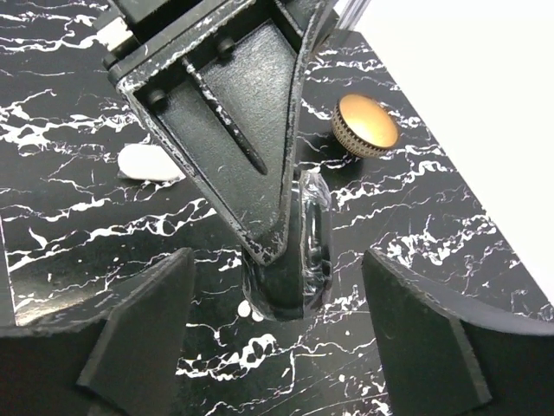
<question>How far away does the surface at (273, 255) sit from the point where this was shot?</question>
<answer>Somewhere near 5.3 inches.</answer>
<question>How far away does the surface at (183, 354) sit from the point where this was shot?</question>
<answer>Somewhere near 12.0 inches.</answer>
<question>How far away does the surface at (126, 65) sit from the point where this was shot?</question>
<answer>Somewhere near 4.2 inches.</answer>
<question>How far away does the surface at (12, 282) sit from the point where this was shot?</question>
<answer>Somewhere near 11.0 inches.</answer>
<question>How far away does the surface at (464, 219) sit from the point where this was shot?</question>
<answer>Somewhere near 23.1 inches.</answer>
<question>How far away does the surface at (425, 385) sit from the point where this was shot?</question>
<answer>Somewhere near 3.3 inches.</answer>
